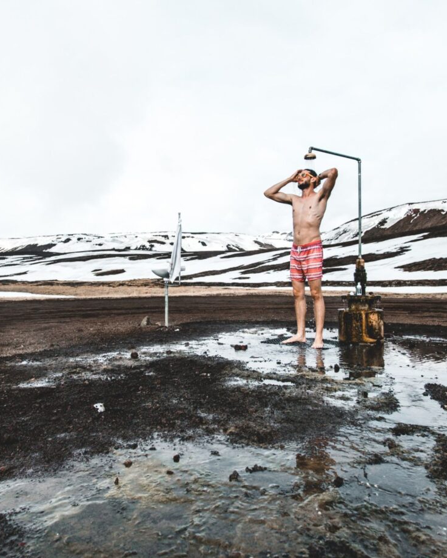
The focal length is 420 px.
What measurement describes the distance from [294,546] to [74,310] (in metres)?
20.3

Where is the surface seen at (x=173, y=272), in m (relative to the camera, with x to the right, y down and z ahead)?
(-1.37, -0.18, 11.39)

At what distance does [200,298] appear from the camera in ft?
103

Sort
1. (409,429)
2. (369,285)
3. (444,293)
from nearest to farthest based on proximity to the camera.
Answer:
(409,429), (444,293), (369,285)

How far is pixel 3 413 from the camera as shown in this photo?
166 inches

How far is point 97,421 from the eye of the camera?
400 centimetres

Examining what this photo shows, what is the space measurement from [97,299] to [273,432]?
97.7 feet

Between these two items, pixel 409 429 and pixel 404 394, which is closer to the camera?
pixel 409 429

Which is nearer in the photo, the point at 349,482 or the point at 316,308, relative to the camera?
the point at 349,482

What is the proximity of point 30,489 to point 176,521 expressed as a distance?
3.51 feet

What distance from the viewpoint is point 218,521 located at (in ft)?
7.71

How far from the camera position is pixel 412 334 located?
33.4ft

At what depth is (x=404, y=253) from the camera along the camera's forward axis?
209ft

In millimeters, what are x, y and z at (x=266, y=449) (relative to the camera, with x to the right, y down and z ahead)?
(336, 1333, 3281)

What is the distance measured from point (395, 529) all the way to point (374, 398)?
96.9 inches

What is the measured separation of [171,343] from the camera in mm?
8835

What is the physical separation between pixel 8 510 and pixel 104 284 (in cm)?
5618

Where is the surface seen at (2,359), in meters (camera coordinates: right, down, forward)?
(-3.79, 1.38, 7.21)

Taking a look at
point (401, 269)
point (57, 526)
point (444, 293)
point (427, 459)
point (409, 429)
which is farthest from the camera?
point (401, 269)

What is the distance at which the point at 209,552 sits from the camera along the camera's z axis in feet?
6.90

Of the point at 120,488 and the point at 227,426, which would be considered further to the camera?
the point at 227,426

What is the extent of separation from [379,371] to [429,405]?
1536 mm

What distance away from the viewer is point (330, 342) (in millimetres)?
8627
